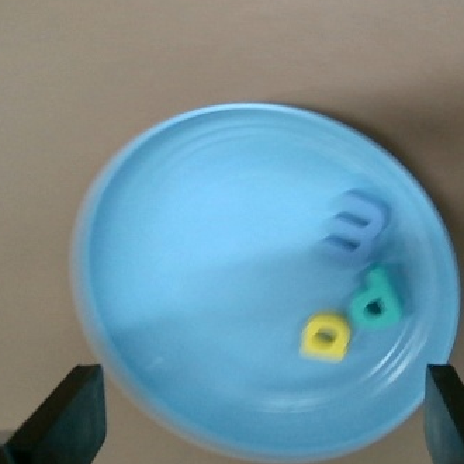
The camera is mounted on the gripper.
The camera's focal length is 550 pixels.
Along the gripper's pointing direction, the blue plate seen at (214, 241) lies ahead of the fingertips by 13.0 centimetres.
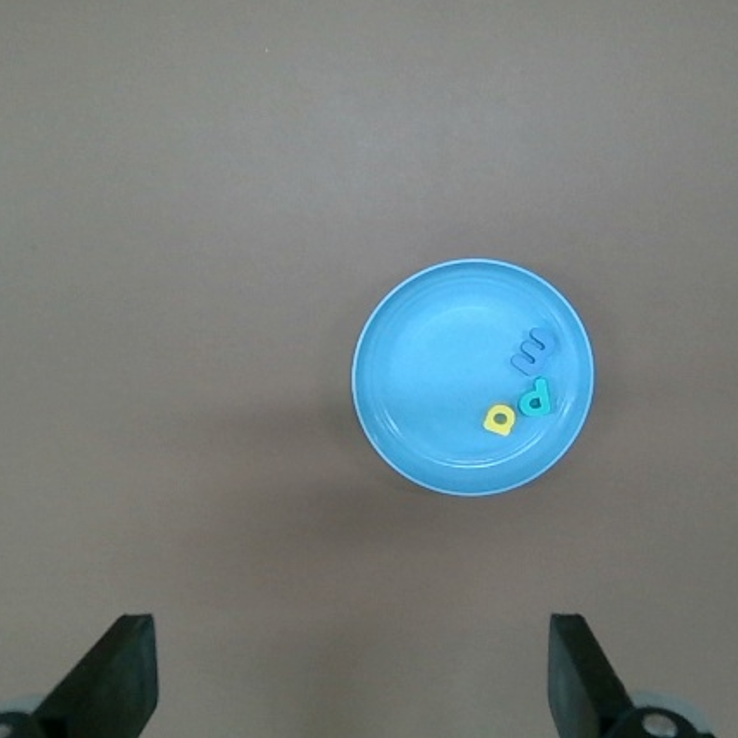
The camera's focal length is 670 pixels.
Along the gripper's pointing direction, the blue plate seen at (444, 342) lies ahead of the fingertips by 40.0 centimetres.
